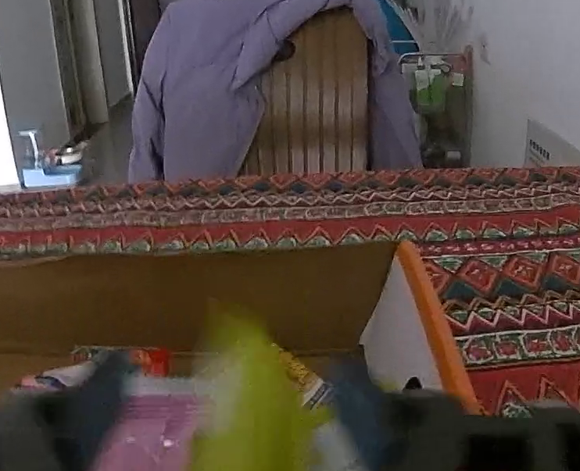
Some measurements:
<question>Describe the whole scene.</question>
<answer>An open cardboard box with some packets inside sits on a surface covered by a red patterned cloth. A blurry yellow-green object is close to the camera in front of the box's contents. Behind the cloth, a purple garment hangs over the back of a chair, with a rack of items near a white wall.</answer>
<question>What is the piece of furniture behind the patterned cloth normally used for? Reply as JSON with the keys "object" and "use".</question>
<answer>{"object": "chair", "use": "sitting on"}</answer>
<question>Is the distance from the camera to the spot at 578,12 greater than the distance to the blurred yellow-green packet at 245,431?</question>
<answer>Yes.</answer>
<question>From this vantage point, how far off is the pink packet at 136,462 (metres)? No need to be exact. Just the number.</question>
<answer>0.17</answer>
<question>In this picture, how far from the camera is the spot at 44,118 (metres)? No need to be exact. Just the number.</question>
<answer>3.00</answer>
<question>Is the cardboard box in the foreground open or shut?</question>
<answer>The box is open.</answer>
